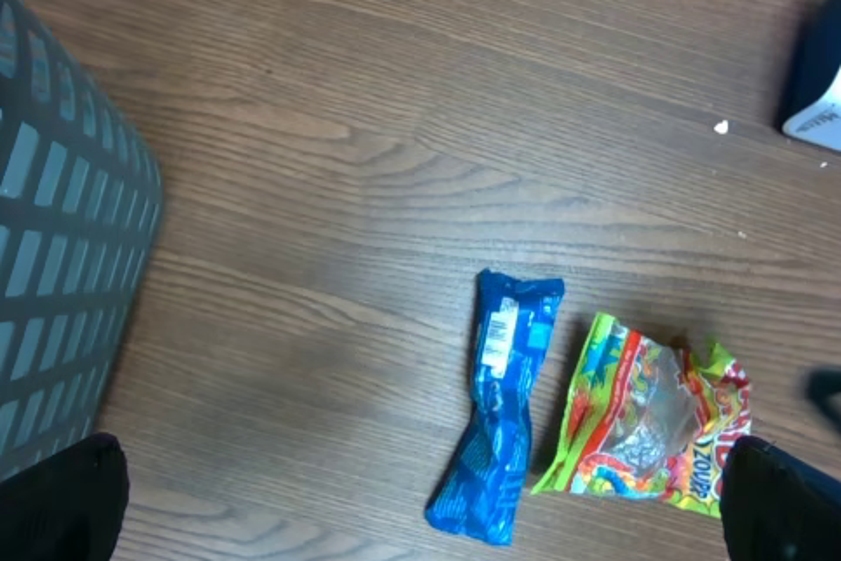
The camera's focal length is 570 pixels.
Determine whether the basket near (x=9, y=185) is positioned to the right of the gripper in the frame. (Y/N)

N.

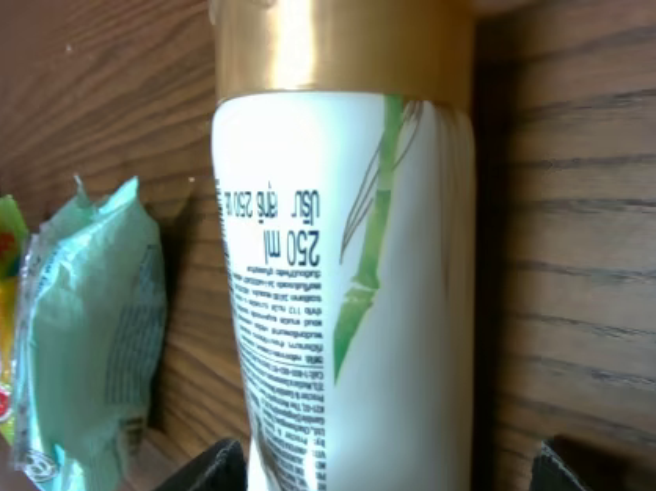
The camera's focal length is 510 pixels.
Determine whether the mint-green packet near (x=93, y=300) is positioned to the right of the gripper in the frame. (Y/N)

N.

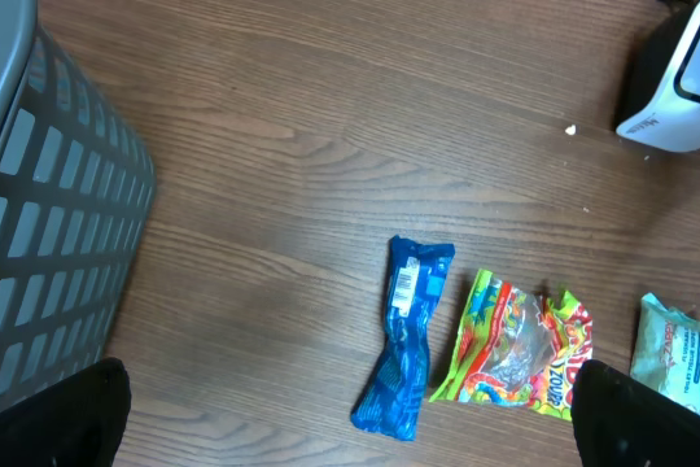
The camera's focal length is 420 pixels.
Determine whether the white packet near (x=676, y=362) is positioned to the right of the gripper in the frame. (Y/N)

Y.

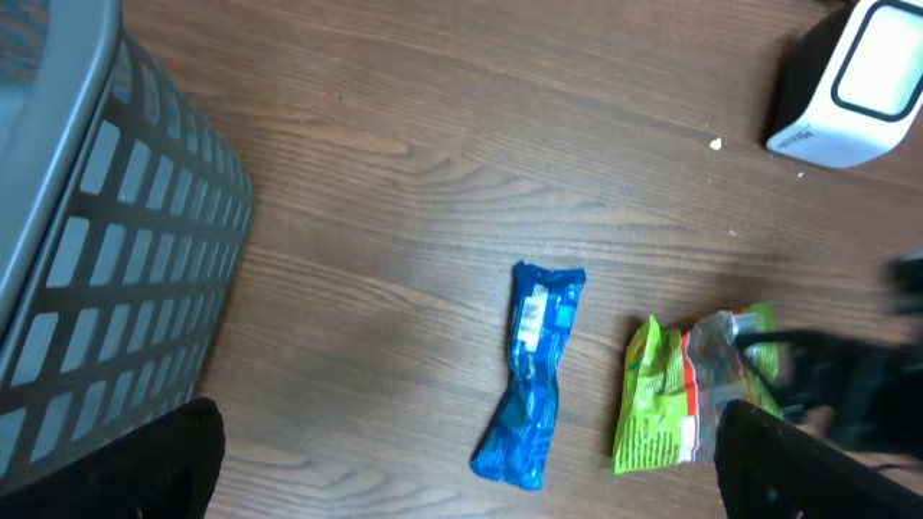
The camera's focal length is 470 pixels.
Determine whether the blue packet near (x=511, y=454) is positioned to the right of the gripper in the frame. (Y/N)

Y.

